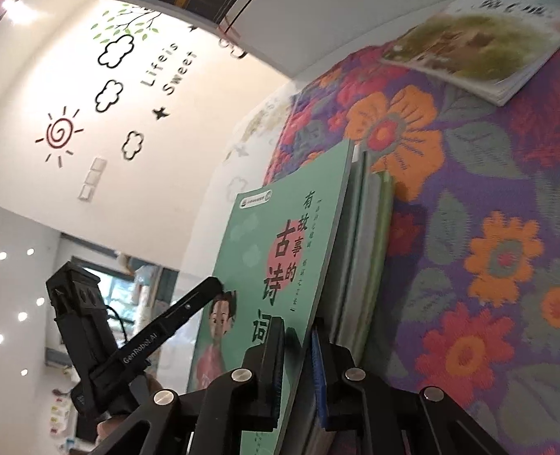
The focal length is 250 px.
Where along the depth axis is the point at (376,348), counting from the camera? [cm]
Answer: 12.0 cm.
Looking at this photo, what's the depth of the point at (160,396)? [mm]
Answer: 59 mm.
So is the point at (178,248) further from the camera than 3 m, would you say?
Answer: No.
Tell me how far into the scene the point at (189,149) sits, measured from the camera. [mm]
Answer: 1420 mm.
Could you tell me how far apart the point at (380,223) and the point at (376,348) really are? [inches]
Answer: 2.8 in.
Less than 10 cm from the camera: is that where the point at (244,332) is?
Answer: No.
